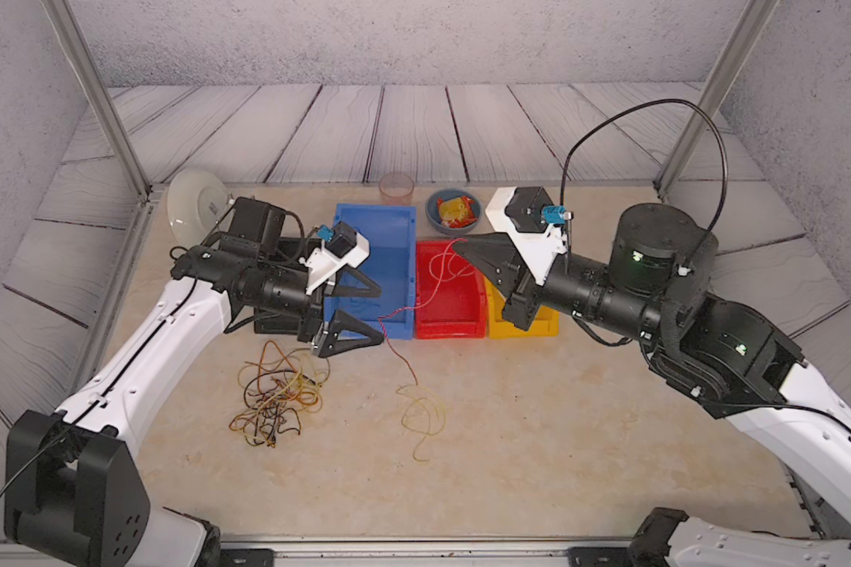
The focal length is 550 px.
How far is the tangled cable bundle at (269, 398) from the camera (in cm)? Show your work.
Opposite edges: (239, 368), (299, 428)
Actual size ~ 14.7 cm
Size in pixels = sqrt((299 - 239)**2 + (428 - 368)**2) = 85 px
Depth = focal length * actual size / size in pixels = 550 * 14.7 / 85 = 95.1 cm
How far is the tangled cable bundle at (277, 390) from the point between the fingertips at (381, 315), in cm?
29.7
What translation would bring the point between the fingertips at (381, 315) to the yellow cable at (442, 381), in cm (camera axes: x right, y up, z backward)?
10.9, -15.1, -23.5
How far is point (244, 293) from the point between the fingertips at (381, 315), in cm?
19.6
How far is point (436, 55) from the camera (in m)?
1.030
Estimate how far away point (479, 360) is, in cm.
96.1
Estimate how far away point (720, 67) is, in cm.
103.2
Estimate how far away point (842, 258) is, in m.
0.808
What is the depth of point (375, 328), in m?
0.678
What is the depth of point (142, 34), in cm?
99.8
